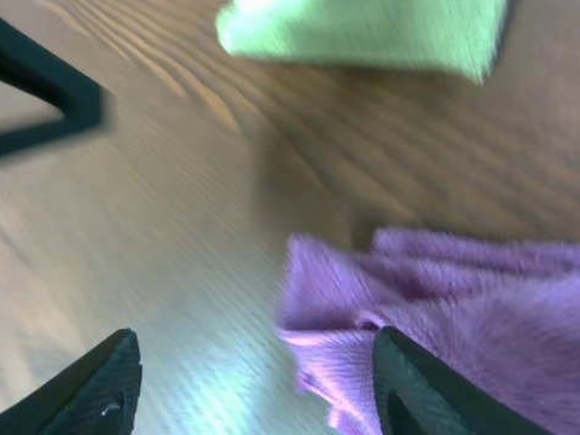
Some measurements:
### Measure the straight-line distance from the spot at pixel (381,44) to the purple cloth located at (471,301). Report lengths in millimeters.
138 mm

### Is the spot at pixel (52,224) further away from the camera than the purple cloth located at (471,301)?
yep

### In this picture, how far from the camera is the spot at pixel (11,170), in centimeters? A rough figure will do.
34 cm

